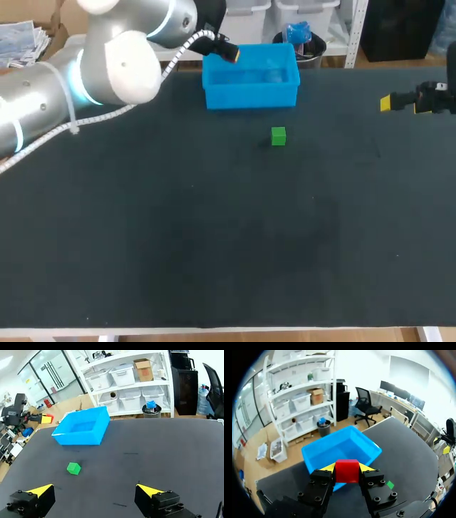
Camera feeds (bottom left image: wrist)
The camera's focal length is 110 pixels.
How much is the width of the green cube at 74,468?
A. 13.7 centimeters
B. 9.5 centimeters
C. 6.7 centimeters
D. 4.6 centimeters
D.
